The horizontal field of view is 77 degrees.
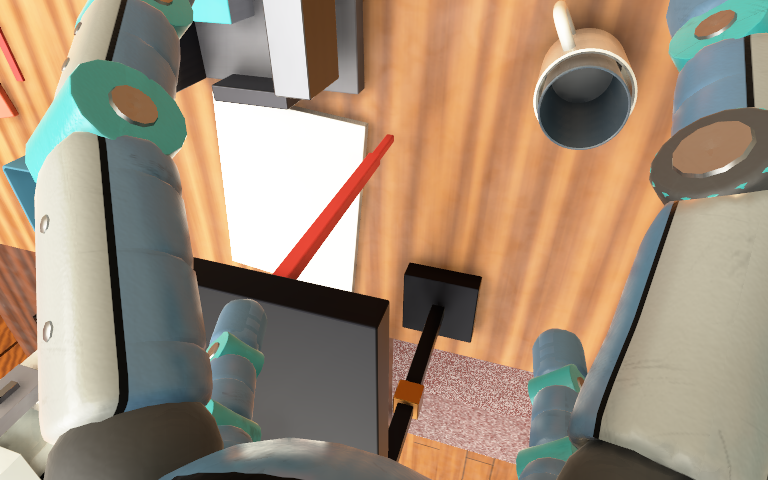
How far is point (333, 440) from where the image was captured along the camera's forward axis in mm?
418

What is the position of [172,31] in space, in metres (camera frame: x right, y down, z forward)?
(-0.033, -0.033, 0.076)

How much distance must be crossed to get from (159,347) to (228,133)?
2.225 feet

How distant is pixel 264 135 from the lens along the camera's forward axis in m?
0.66

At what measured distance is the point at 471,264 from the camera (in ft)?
2.27

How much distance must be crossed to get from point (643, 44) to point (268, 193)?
1.663ft

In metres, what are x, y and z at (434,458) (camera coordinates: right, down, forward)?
(0.253, 1.094, 2.408)

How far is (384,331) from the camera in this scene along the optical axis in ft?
1.13

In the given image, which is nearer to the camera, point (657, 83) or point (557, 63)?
point (557, 63)

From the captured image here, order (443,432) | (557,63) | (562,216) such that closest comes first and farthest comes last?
(557,63) → (562,216) → (443,432)

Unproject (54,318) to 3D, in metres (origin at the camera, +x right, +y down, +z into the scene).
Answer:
(-0.033, 0.008, 0.048)

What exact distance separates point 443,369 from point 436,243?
316 millimetres

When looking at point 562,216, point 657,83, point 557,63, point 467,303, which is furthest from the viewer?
point 467,303

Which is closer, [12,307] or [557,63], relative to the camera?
[557,63]

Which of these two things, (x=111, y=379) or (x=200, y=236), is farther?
(x=200, y=236)

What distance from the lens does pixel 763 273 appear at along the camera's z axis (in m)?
0.05

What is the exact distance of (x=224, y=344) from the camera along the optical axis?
138 mm

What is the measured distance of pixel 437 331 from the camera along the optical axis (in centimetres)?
67.3

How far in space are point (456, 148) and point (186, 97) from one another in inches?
15.35

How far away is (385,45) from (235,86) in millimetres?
183

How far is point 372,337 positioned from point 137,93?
0.914 ft

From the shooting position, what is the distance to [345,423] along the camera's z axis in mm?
397

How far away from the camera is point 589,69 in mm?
489
